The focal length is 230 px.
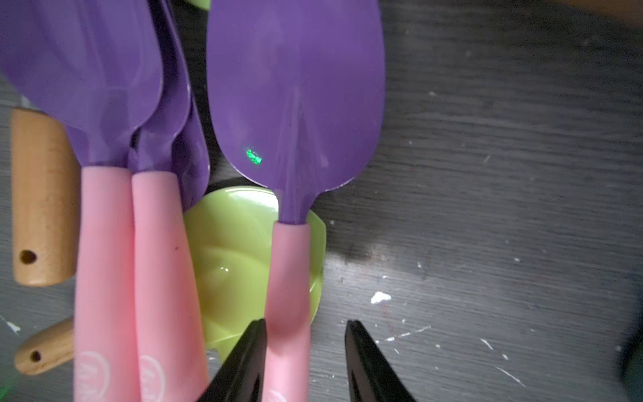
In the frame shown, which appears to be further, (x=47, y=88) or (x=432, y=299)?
(x=432, y=299)

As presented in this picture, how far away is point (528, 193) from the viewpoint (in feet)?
0.326

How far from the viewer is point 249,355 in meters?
0.073

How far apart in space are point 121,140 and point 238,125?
0.172 feet

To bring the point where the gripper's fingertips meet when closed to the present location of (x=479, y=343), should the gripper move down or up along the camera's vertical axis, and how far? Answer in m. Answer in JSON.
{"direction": "down", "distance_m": 0.022}

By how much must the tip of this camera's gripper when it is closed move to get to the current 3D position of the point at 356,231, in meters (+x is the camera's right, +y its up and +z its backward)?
(0.023, 0.037, -0.020)

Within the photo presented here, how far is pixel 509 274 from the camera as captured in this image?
11.1 cm

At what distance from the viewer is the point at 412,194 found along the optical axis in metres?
0.106

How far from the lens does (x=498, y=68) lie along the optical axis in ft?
0.287

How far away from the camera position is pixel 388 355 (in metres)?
0.136

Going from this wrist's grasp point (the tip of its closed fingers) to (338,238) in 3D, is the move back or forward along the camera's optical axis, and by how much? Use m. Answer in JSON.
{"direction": "forward", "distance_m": 0.022}

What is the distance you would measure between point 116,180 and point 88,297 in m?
0.044

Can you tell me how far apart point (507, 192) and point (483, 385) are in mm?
112

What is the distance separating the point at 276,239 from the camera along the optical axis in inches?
3.64

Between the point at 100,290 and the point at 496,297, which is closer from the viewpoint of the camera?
the point at 100,290

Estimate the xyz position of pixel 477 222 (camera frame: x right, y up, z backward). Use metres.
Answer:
(0.079, -0.009, -0.106)

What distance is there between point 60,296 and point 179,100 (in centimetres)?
17.3

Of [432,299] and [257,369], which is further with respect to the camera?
[432,299]

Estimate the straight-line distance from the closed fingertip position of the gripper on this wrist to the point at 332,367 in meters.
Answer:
0.070

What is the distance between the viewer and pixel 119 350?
0.284 feet

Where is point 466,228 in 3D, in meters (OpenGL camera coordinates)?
(0.075, -0.011, -0.108)

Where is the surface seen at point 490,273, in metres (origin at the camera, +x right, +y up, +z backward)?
(0.090, -0.033, -0.113)

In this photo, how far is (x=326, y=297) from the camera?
0.129 meters

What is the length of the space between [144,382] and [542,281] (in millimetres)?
181
